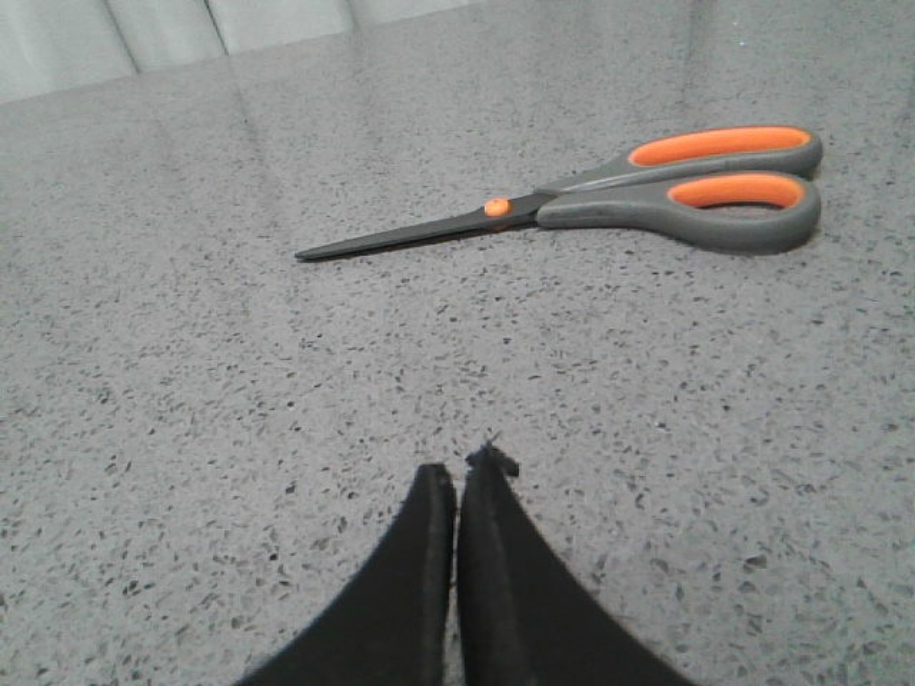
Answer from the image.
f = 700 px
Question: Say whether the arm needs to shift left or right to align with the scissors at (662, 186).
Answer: I'm going with right.

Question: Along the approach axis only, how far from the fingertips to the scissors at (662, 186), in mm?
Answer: 160 millimetres forward.

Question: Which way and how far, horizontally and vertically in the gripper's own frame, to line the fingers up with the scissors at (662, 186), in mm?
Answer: You'd move 77 millimetres right and 25 millimetres up.

